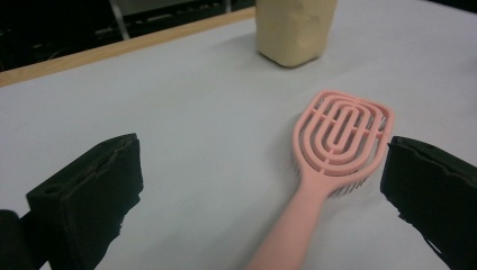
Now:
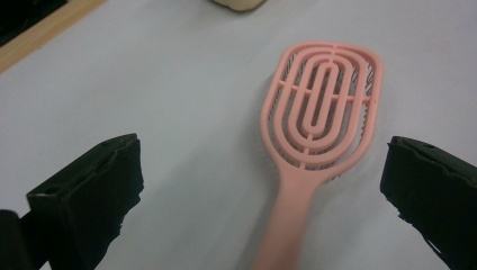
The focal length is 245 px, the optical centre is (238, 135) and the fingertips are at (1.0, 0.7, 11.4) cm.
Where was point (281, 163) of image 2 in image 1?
[305, 166]
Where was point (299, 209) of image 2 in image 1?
[314, 205]
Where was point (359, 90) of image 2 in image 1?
[374, 127]
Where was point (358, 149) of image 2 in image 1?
[370, 165]
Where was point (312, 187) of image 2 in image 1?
[328, 188]
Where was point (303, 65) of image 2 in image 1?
[331, 105]
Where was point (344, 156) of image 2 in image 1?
[358, 170]
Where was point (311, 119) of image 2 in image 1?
[333, 140]
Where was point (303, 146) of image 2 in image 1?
[325, 157]
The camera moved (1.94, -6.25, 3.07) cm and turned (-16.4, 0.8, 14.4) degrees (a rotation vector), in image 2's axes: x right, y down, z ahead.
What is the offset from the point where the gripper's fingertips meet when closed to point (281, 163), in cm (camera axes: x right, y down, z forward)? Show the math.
Same point in image 1: (305, 166)
Lens distortion: small
Corrected for the turn = (305, 166) rotated by (16.4, -0.8, -14.4) degrees = (299, 79)
Parallax in y = 79 - 163 = -84 px
Pixels from centre = 79 - 135 = -56 px
Depth = (focal length * move down - pixels from centre * move ahead) / parallax = (245 * (-6.25) - (-56) * 3.07) / (-84) = (-1531.25 - (-171.92)) / (-84) = -1359.33 / (-84) = 16.2 cm
Right of the camera = (x - centre x) * depth / focal length = (281 - 238) * 16.2 / 245 = 2.8 cm
Down from the camera = (y - centre y) * depth / focal length = (163 - 135) * 16.2 / 245 = 1.9 cm
From the fingertips = (right, down, depth) - fingertips = (2.8, 1.9, 16.2) - (1.0, 0.7, 11.4) = (1.8, 1.2, 4.8) cm
If I closed now, would that point be between the fingertips? no
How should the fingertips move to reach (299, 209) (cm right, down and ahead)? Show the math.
Same point in image 1: (314, 205)
Lens distortion: small
Corrected for the turn = (314, 205) rotated by (16.4, -0.8, -14.4) degrees = (314, 114)
Parallax in y = 114 - 209 = -95 px
Pixels from centre = 114 - 135 = -21 px
Depth = (focal length * move down - pixels from centre * move ahead) / parallax = (245 * (-6.25) - (-21) * 3.07) / (-95) = (-1531.25 - (-64.47)) / (-95) = -1466.78 / (-95) = 15.4 cm
Right of the camera = (x - centre x) * depth / focal length = (299 - 238) * 15.4 / 245 = 3.8 cm
Down from the camera = (y - centre y) * depth / focal length = (209 - 135) * 15.4 / 245 = 4.7 cm
From the fingertips = (right, down, depth) - fingertips = (3.8, 4.7, 15.4) - (1.0, 0.7, 11.4) = (2.8, 4.0, 4.0) cm
If I closed now, would that point be between the fingertips? no
